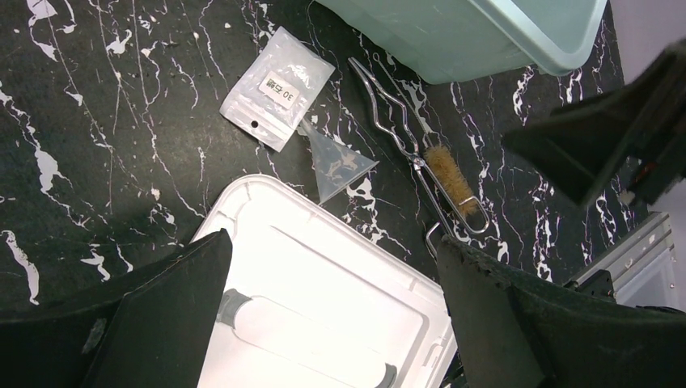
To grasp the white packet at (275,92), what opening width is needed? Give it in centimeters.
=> 5.8 cm.
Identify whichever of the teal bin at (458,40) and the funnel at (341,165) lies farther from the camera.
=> The funnel.
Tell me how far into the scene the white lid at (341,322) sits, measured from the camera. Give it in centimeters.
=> 33.1 cm.
